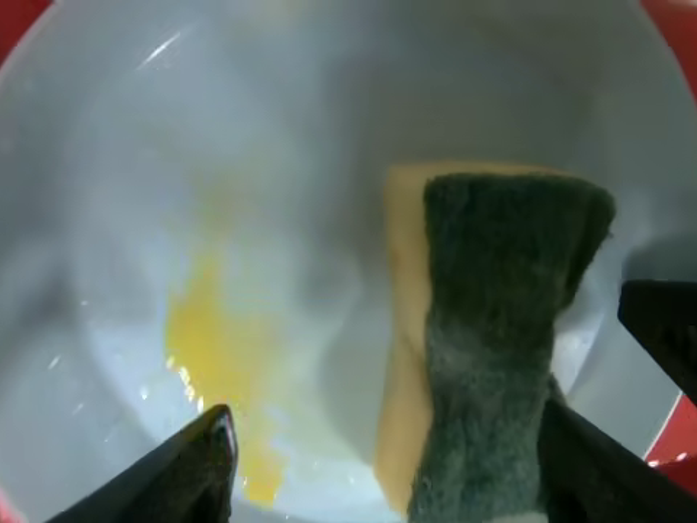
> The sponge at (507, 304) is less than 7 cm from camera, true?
No.
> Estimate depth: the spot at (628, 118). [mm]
120 mm.
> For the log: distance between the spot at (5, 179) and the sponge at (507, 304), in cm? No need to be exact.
11 cm.
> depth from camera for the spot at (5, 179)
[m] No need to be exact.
0.10 m.
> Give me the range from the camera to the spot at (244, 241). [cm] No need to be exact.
12 cm.
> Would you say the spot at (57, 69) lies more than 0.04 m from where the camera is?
Yes.
